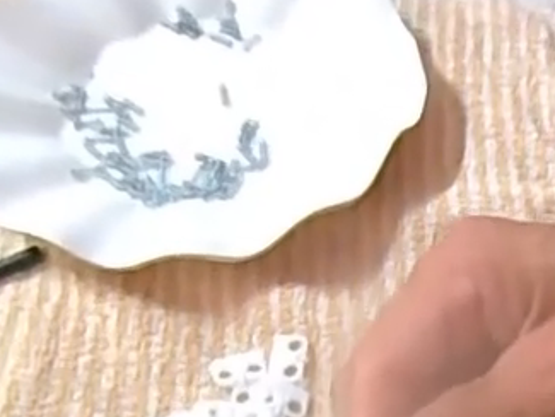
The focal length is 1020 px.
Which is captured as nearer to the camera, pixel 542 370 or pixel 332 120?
pixel 542 370

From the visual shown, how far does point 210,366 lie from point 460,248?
12.0cm

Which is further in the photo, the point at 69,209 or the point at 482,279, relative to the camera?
the point at 69,209

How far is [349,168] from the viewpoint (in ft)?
1.30

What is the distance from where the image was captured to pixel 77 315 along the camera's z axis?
39.0 centimetres

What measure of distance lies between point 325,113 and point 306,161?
26mm

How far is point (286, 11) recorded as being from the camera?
46.3 centimetres

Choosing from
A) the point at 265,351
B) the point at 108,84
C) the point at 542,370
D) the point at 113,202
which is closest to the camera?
the point at 542,370

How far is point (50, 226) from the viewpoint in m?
0.39

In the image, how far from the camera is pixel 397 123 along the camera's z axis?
1.313ft

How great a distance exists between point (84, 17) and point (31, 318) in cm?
14.5

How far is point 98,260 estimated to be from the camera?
14.98 inches

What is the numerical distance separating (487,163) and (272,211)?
0.09 meters

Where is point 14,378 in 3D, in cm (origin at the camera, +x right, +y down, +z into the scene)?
(-8.9, 5.9, 37.5)

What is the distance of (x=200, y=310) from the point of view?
386mm

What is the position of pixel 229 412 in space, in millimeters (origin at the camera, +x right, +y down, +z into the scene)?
(-15, 69, 353)

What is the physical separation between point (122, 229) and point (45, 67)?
0.10 metres

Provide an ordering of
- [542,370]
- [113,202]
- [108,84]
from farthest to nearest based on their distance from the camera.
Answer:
[108,84] → [113,202] → [542,370]

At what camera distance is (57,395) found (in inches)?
14.57

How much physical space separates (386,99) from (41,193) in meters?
0.14

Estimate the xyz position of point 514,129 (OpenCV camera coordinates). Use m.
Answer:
(0.099, -0.034, 0.421)

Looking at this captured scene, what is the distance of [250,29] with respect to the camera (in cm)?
46.6

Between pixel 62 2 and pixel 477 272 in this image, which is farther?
pixel 62 2
